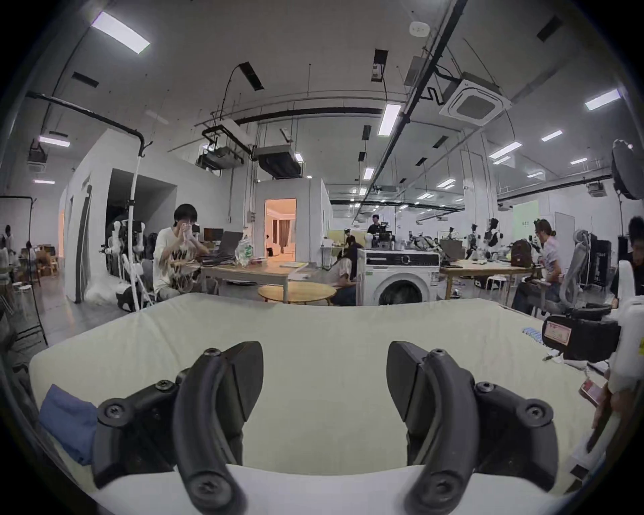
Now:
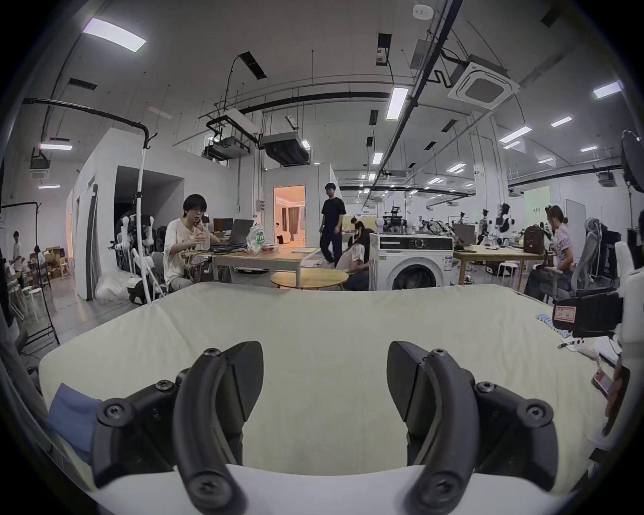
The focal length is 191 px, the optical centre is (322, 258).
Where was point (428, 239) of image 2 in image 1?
[414, 255]
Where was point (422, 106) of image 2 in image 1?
[414, 122]
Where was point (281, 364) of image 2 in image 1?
[265, 376]
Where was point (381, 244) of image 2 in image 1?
[368, 260]
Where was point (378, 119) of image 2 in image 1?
[371, 134]
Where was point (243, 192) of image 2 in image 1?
[234, 203]
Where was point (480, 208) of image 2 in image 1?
[469, 222]
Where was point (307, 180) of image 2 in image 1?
[299, 193]
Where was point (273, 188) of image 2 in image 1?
[264, 200]
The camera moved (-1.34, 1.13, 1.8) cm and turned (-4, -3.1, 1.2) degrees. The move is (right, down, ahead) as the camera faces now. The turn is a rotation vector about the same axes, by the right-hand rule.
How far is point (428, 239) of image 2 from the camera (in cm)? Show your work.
In image 1: (414, 255)
Lens distortion: too large to triangulate
Depth by eye ≈ 120.7 cm
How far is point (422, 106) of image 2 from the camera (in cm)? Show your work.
In image 1: (414, 122)
Lens distortion: too large to triangulate
Depth by eye ≈ 444.9 cm
